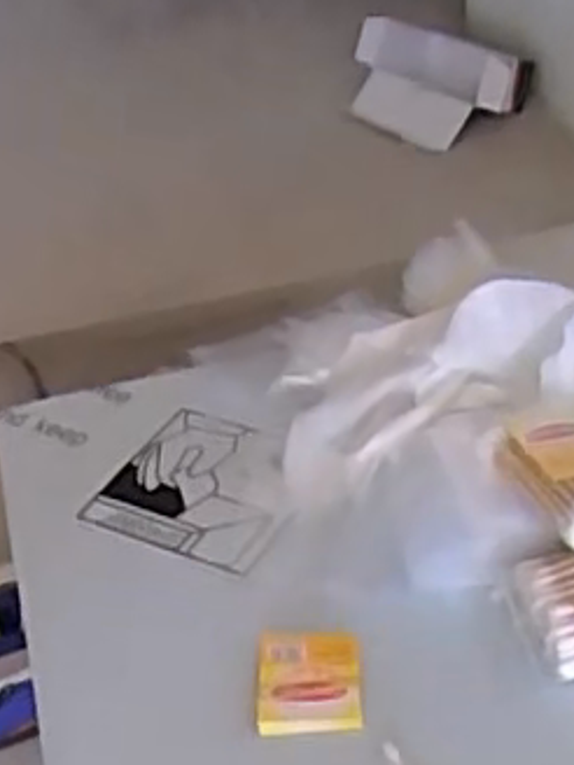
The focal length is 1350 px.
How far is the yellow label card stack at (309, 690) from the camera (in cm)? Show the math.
Edges: (255, 684), (362, 684)
Physical span ≈ 4.2 cm
Span in pixels = 362 − 255 = 107 px
Depth = focal length × physical span / span in pixels = 1350 × 4.2 / 107 = 53.0 cm
